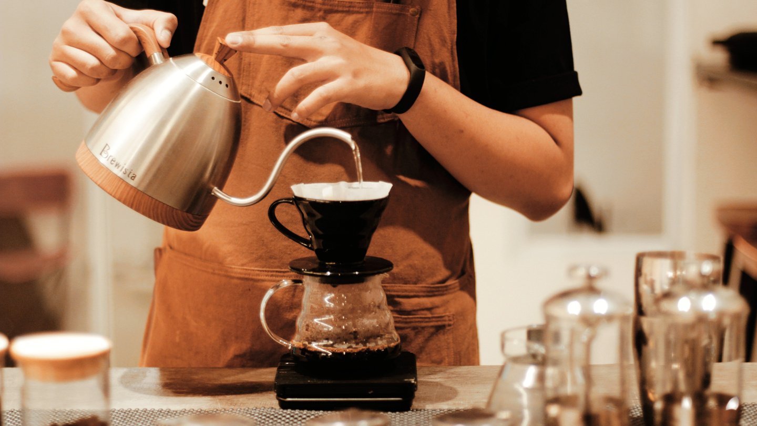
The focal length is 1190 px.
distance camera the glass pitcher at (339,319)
1.125 meters.
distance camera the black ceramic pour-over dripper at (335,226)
1.107 meters.
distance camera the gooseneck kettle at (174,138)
1.119 meters.
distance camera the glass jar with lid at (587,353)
0.912 meters.
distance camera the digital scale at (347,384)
1.113 meters.
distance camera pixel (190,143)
1.126 meters.
